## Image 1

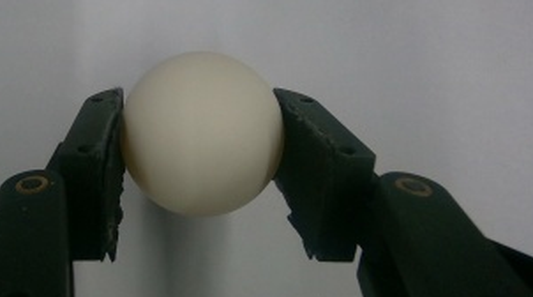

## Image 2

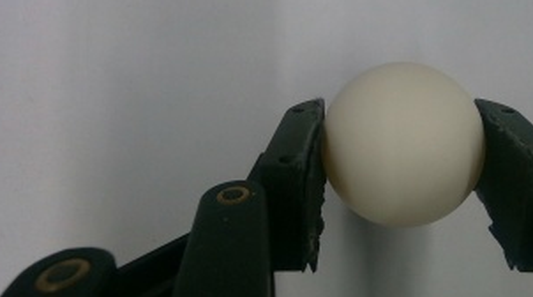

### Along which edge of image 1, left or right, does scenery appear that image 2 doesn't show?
Right.

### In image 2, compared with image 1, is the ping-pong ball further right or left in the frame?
Right.

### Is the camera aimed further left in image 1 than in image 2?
No.

